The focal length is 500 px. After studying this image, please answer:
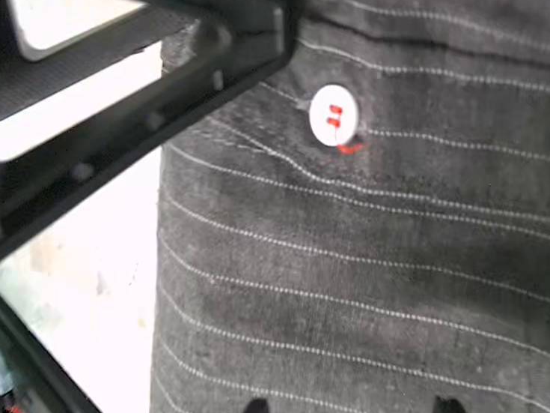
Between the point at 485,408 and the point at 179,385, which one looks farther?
the point at 179,385

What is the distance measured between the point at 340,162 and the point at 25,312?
364 mm

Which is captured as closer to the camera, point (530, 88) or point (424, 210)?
point (530, 88)

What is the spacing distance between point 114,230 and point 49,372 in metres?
0.172

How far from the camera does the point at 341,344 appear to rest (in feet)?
0.429

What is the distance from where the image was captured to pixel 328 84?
4.43 inches

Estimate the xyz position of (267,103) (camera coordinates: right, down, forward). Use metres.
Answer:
(-0.001, -0.025, 0.126)

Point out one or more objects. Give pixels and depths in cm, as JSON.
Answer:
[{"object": "white button", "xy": [333, 115], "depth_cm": 11.4}]

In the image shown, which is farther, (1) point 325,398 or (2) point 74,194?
(1) point 325,398

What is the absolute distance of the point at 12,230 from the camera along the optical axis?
0.093 meters

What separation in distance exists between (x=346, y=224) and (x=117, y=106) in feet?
0.184

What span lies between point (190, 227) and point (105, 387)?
23.0cm

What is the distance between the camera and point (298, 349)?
13.9cm

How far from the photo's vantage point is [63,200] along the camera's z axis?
97mm

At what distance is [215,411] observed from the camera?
0.170 m

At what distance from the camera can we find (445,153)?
0.324 ft

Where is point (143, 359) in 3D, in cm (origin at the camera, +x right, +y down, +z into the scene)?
(-6.8, 7.5, 29.9)

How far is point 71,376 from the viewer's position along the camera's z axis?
38.5 centimetres
